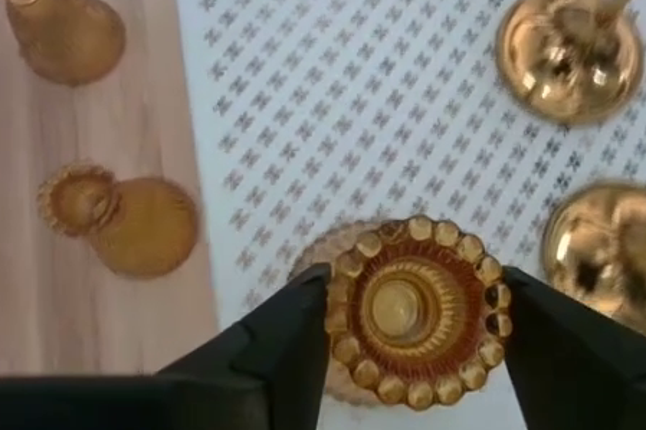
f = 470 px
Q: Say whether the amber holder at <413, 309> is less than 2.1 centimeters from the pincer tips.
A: Yes.
